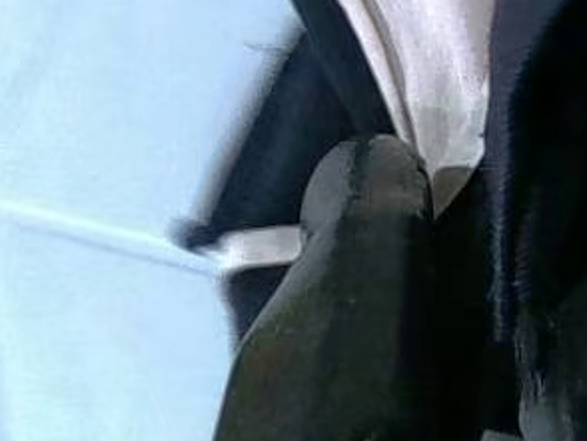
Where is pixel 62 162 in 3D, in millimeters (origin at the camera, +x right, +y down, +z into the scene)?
(-65, -17, 245)

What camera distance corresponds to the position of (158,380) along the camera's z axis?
0.190m

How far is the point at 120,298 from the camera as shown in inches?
8.15

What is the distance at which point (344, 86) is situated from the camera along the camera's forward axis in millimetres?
111

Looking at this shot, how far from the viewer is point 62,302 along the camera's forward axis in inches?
8.46

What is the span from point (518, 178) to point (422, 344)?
0.015m

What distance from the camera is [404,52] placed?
0.102 meters

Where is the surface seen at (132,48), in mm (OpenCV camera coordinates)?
(-50, -54, 263)

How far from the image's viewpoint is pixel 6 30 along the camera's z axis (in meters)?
0.298

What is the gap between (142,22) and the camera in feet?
0.880

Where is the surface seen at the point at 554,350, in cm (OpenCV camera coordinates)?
(2.0, 1.0, 6.2)

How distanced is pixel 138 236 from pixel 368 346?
0.160 meters

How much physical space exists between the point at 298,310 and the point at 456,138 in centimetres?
3.8

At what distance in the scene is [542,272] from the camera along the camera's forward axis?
0.063 metres

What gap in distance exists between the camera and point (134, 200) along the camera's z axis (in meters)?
0.223

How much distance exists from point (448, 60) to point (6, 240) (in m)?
0.170
